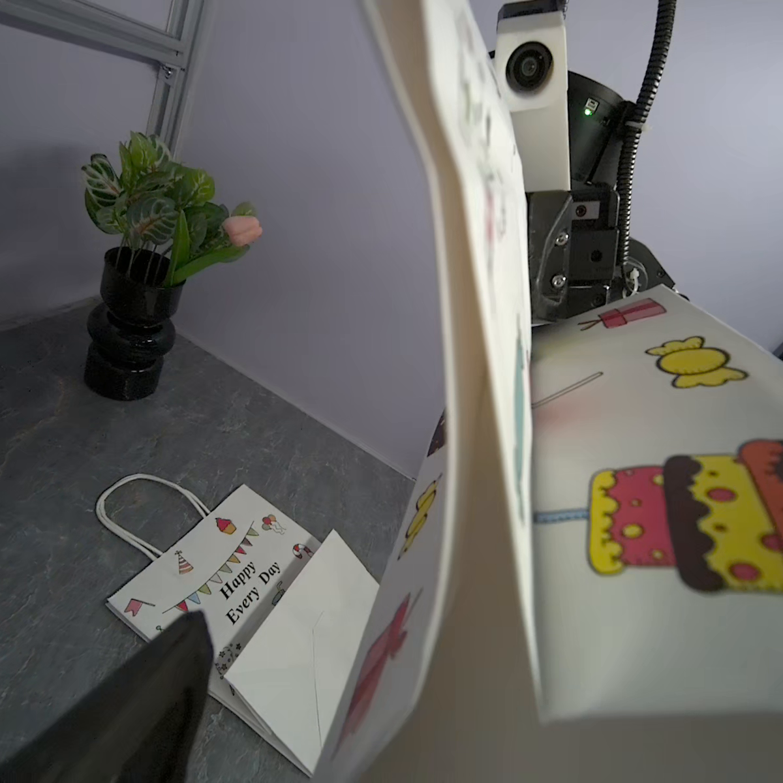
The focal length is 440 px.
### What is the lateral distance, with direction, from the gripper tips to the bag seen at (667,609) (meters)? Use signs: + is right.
0.04

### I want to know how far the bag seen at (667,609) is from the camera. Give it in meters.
0.07

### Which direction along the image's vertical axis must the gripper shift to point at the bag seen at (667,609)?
up

